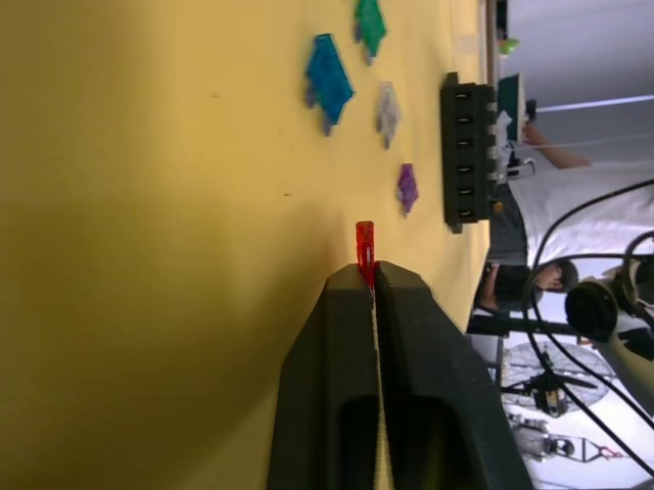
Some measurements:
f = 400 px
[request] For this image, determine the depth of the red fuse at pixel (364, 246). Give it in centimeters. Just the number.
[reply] 9.9
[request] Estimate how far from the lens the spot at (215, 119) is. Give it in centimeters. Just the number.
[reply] 7.1
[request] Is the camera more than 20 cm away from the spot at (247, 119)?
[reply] no
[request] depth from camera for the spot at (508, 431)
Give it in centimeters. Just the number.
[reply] 5.3
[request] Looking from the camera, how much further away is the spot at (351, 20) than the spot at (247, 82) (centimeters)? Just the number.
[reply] 4.9
